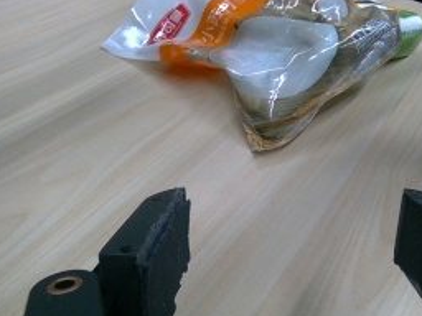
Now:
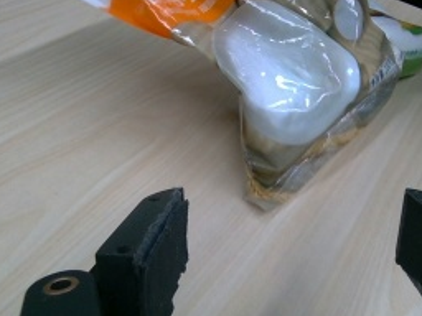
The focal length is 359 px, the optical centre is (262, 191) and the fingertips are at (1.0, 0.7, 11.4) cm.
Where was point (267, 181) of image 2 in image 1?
[266, 134]
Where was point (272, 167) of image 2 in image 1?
[266, 120]
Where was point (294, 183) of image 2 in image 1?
[291, 131]
